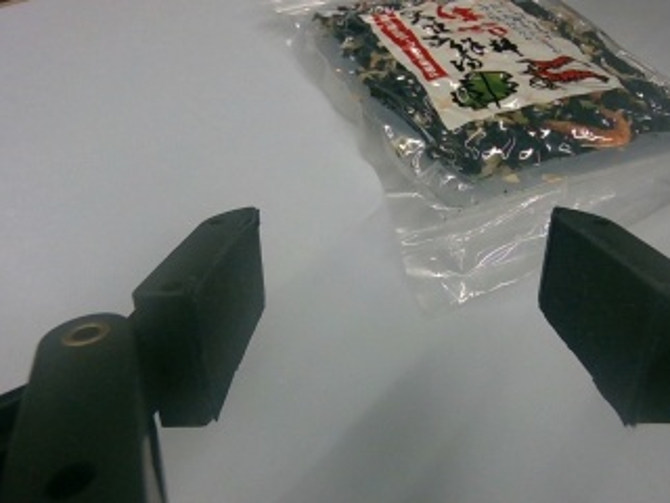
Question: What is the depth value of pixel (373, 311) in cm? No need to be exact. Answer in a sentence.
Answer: It's 16 cm away.

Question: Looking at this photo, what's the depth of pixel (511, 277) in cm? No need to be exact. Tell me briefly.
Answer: Looks like 16 cm.

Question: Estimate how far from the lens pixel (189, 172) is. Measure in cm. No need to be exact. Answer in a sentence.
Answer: Pixel (189, 172) sits about 21 cm away.

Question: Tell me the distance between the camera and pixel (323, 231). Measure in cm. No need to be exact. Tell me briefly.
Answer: Roughly 18 cm from the viewpoint.

